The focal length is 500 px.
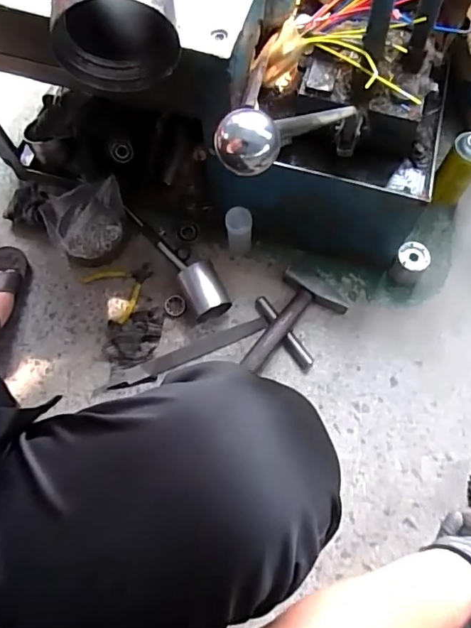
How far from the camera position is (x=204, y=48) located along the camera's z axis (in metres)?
0.523

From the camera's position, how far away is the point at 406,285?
35.16 inches

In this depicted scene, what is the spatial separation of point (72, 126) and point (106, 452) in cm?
67.6

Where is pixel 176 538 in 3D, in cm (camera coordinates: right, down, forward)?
(-3.4, 12.9, 33.0)

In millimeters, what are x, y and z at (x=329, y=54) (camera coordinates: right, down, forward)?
(123, -345, 600)

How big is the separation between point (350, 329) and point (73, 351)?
1.561ft

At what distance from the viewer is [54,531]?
0.352 metres

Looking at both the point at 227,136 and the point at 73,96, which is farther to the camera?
the point at 73,96

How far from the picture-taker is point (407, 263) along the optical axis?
83.3 centimetres

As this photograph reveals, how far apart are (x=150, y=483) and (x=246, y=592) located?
8.2 centimetres

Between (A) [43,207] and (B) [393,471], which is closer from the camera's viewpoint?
(B) [393,471]

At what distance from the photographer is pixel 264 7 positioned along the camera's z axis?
59.3cm

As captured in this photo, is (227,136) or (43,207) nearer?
(227,136)

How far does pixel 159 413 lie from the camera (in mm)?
342

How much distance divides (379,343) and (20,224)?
2.241ft

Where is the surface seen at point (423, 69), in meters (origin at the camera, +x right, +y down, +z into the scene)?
(0.252, -0.330, 0.608)

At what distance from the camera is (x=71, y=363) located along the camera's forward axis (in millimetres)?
882

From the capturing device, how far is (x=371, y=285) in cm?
89.7

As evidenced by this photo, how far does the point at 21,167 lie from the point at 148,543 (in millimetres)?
812

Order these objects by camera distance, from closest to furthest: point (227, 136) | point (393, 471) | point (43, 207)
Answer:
1. point (227, 136)
2. point (393, 471)
3. point (43, 207)

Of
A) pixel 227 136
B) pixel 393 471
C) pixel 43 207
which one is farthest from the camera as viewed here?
pixel 43 207

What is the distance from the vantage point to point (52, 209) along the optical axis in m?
0.905

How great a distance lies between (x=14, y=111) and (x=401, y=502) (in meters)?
1.043
